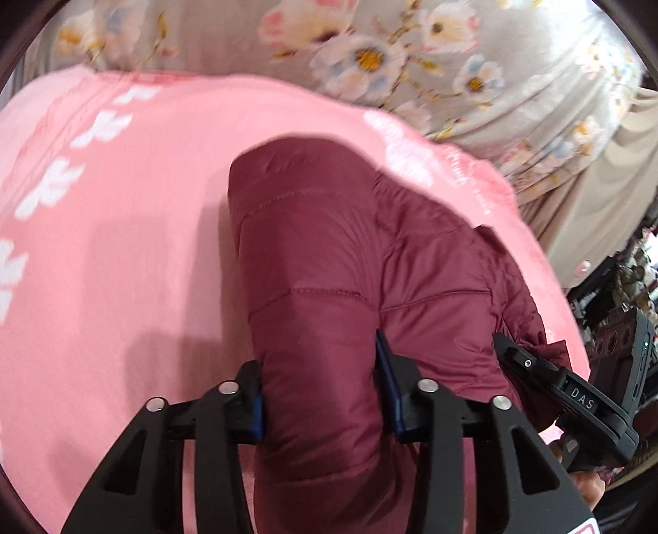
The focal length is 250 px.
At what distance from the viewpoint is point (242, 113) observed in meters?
0.353

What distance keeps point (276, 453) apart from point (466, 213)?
513mm

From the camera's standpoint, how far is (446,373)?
0.368 ft

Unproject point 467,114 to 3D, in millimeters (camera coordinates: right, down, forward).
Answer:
(398, -468, 548)

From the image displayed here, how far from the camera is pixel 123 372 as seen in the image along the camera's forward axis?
0.122m

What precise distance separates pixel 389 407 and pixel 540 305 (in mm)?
535

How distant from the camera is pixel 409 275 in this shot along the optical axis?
0.139m

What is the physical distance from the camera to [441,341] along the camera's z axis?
12.0 centimetres

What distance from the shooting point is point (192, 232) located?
0.682ft

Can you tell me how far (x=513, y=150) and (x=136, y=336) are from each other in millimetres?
1030

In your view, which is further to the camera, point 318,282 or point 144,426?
point 318,282

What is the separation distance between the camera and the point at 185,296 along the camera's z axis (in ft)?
0.569

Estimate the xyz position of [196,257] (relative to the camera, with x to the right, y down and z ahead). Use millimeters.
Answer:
(-114, -16, 196)

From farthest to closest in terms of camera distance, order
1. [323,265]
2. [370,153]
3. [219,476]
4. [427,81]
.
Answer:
[427,81], [370,153], [323,265], [219,476]

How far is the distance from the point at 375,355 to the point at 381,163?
398 millimetres

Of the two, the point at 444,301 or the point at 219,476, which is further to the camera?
the point at 444,301

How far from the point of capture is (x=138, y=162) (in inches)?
9.18

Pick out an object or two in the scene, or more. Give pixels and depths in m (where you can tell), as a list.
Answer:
- grey floral sheet (411, 54)
- pink blanket (123, 246): 0.170 m
- maroon quilted puffer jacket (329, 267): 0.106 m
